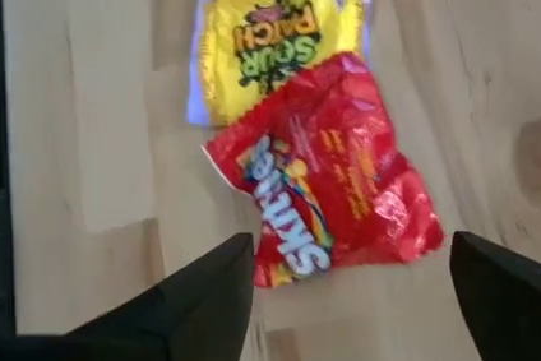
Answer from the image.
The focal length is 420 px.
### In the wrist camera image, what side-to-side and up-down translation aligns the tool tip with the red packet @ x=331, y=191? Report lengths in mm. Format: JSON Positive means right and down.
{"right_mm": -6, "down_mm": -1}

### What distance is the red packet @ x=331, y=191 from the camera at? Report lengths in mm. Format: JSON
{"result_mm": 144}

